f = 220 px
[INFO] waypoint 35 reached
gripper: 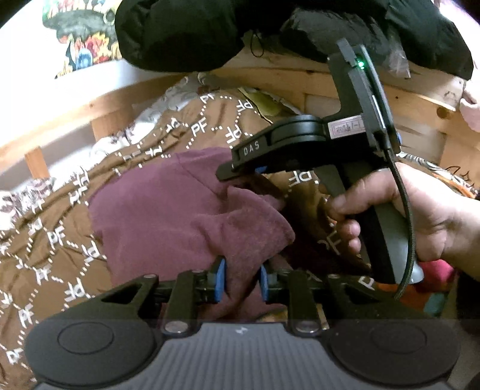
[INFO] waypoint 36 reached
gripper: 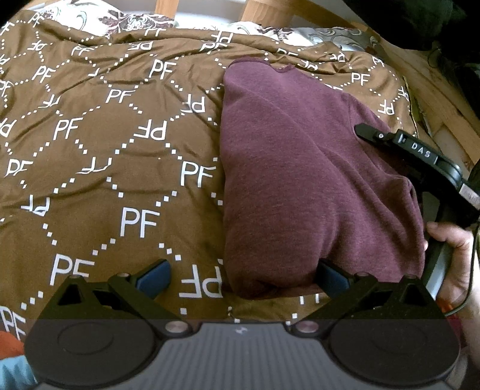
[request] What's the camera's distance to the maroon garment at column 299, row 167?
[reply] Approx. 15.3 cm.
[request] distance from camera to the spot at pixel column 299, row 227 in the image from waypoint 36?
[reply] Approx. 13.5 cm.
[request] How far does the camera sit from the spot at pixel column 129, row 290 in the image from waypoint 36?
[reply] Approx. 7.8 cm.
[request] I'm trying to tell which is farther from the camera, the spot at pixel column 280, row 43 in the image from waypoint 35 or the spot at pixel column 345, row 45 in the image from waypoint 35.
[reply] The spot at pixel column 280, row 43 in the image from waypoint 35.
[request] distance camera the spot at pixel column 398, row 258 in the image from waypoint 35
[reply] Approx. 14.3 cm.
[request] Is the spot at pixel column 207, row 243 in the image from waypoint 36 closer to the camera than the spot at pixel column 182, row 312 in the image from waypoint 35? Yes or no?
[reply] No.
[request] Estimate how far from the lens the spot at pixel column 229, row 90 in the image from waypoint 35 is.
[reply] Approx. 41.0 cm.
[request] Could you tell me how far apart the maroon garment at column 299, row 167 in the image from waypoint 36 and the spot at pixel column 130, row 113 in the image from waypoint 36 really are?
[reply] Approx. 18.4 cm.
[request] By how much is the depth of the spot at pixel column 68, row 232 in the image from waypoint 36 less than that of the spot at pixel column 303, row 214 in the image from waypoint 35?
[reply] 13.1 cm.
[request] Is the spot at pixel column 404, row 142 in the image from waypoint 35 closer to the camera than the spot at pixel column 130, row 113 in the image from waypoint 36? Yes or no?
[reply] No.
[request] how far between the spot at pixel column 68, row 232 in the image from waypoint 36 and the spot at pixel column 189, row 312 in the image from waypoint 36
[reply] Approx. 11.2 cm.
